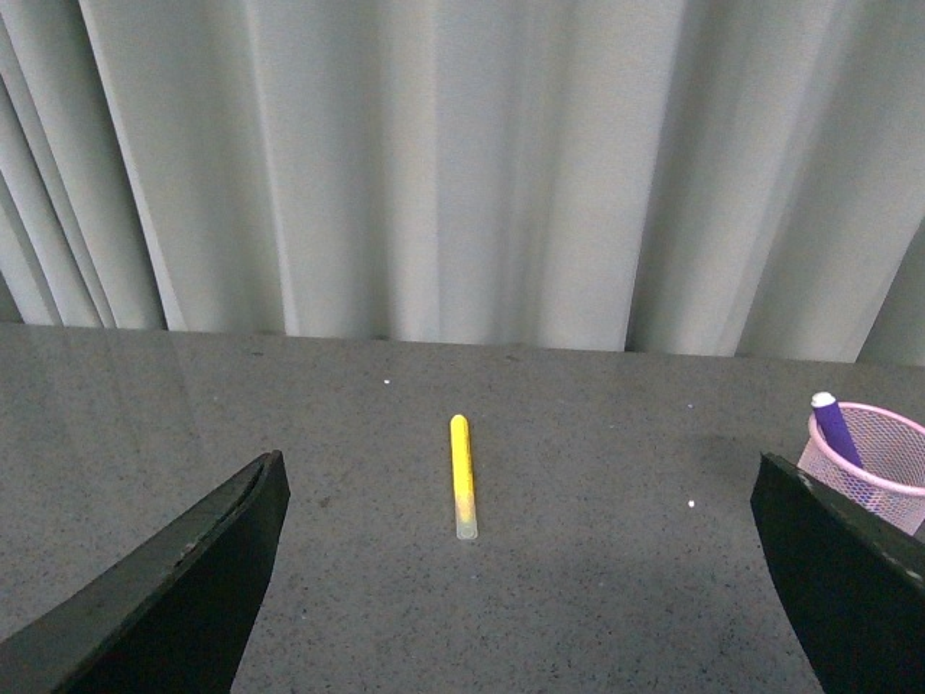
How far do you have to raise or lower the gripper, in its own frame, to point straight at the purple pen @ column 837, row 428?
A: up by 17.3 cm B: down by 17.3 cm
B
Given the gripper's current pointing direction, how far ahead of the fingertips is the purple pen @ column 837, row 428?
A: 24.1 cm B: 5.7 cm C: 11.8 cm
A
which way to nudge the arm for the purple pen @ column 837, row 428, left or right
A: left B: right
B
